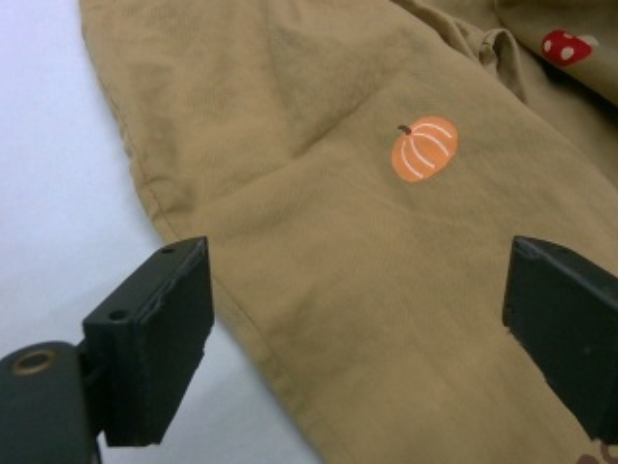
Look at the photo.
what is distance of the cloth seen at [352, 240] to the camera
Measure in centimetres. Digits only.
16.8
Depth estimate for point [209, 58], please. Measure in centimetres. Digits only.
21.4
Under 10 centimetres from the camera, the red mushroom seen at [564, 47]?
Nope
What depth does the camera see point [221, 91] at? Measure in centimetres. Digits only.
20.3
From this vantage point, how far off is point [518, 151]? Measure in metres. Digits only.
0.165
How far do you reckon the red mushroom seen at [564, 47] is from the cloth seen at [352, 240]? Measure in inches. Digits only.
6.2
